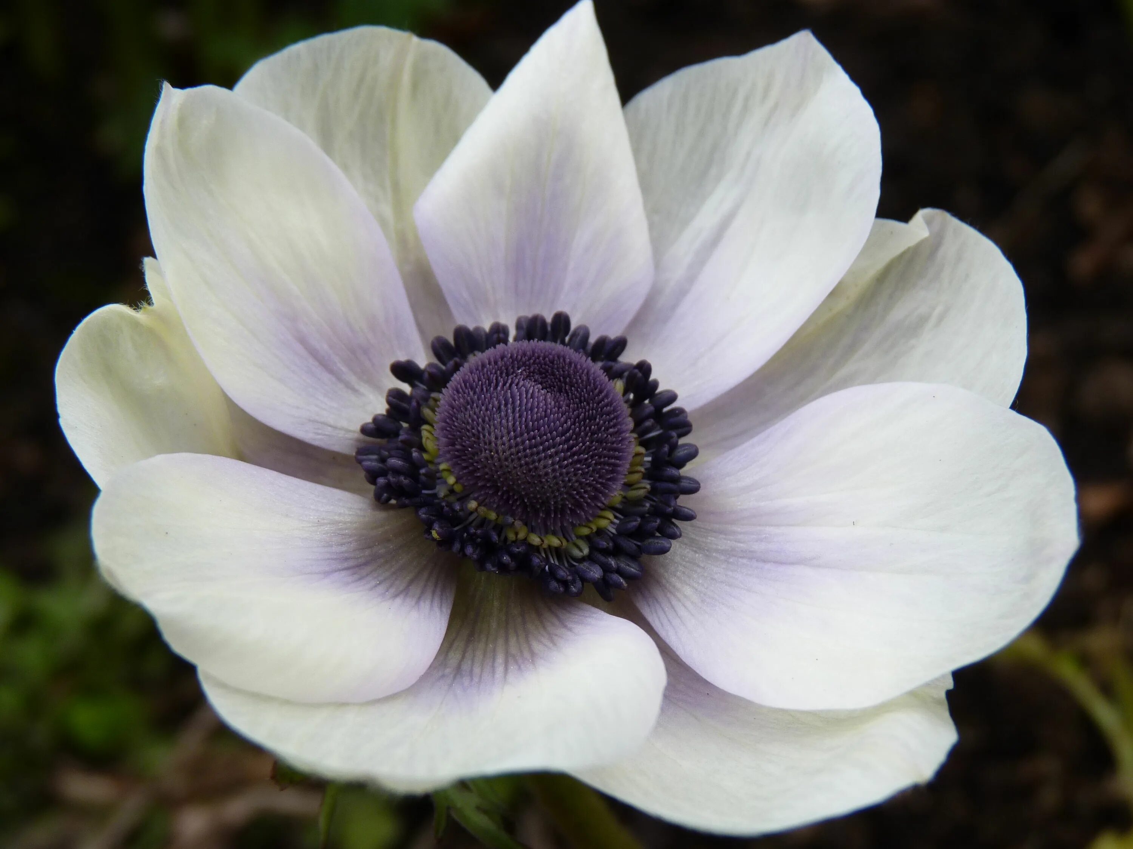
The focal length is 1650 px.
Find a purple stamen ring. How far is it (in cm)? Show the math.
Location: (536, 455)
Endpoints: (386, 408), (692, 513)
Size in the image = sqrt((692 - 386)^2 + (513 - 408)^2) = 324 px
Actual size ≈ 2.5 cm
Depth = focal length * actual size / size in the image = 1650 * 2.5 / 324 = 12.7 cm
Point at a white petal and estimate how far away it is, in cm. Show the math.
Location: (480, 696)
Endpoints: (239, 730), (661, 662)
Size in the image = sqrt((661 - 239)^2 + (730 - 662)^2) = 427 px
Actual size ≈ 2.8 cm
Depth = focal length * actual size / size in the image = 1650 * 2.8 / 427 = 10.8 cm
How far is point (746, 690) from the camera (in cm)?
11.6
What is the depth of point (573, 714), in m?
0.104
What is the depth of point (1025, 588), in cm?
11.3
